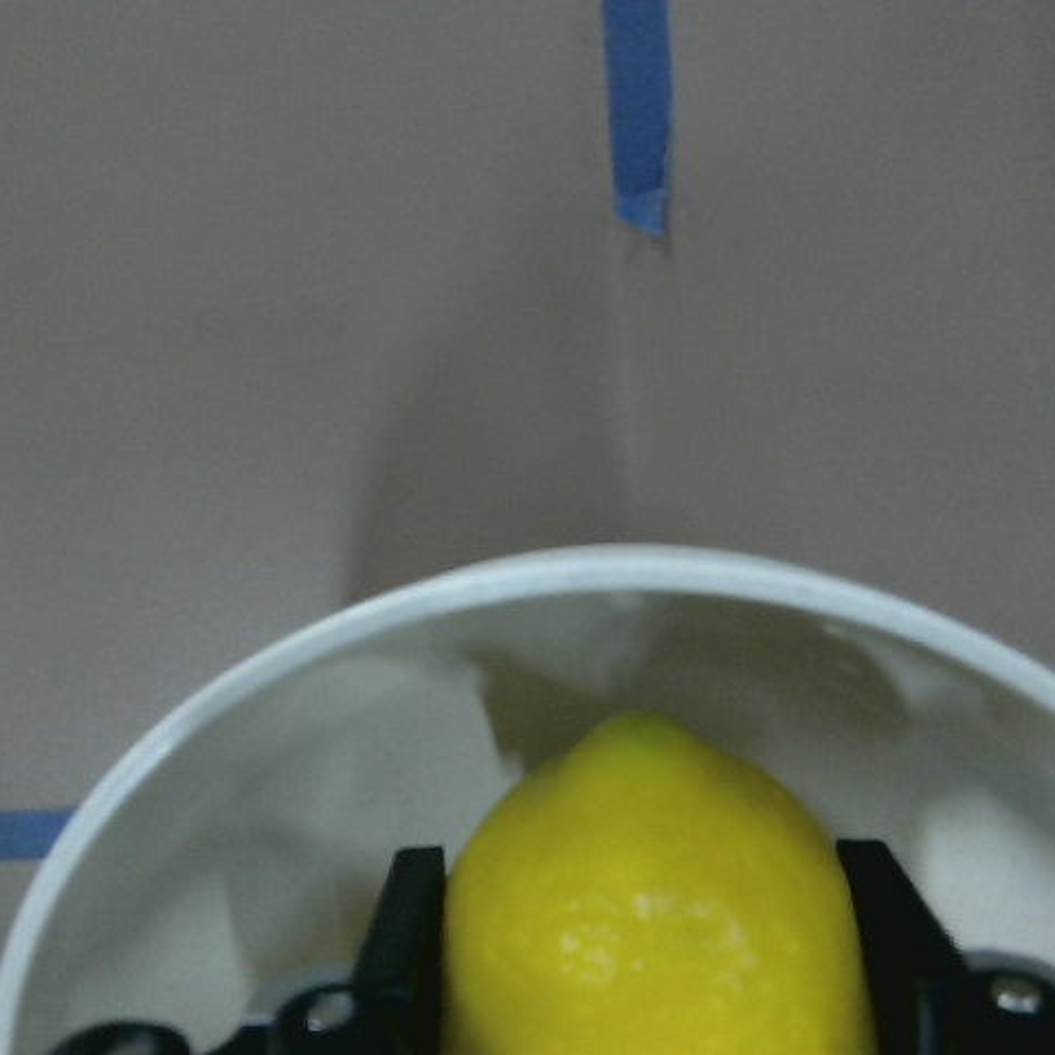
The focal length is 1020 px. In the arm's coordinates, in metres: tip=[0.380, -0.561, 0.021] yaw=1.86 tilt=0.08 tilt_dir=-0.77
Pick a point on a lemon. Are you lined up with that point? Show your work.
Lemon: at (649, 902)
Spot straight below the gripper: (638, 895)
Gap right in the image: about 0.002 m
Gap up in the image: about 0.017 m
Image right, in the arm's axes = (cos(yaw), sin(yaw)) = (cos(1.86), sin(1.86)) = (-0.285, 0.958)
Image up, in the arm's axes = (-sin(yaw), cos(yaw)) = (-0.958, -0.285)
Move = gap right * image right + gap up * image up = 0.002 * (-0.285, 0.958) + 0.017 * (-0.958, -0.285) = (-0.017, -0.003) m
Goal = tip + move = (0.380, -0.561) + (-0.017, -0.003) = (0.363, -0.564) m
Distance to move = sqrt((-0.017)^2 + (-0.003)^2) = 0.017 m
Lined up (within 0.02 m)? 0.017 < 0.02, so yes
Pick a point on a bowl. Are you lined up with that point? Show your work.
Bowl: at (218, 869)
Spot straight below the gripper: (638, 895)
Gap right in the image: about -0.060 m
Gap up in the image: about 0.013 m
Image right, in the arm's axes = (cos(yaw), sin(yaw)) = (cos(1.86), sin(1.86)) = (-0.285, 0.958)
Image up, in the arm's axes = (-sin(yaw), cos(yaw)) = (-0.958, -0.285)
Move = gap right * image right + gap up * image up = -0.060 * (-0.285, 0.958) + 0.013 * (-0.958, -0.285) = (0.005, -0.061) m
Goal = tip + move = (0.380, -0.561) + (0.005, -0.061) = (0.385, -0.622) m
Distance to move = sqrt(0.005^2 + (-0.061)^2) = 0.061 m
Lined up (within 0.02 m)? 0.061 >= 0.02, so no
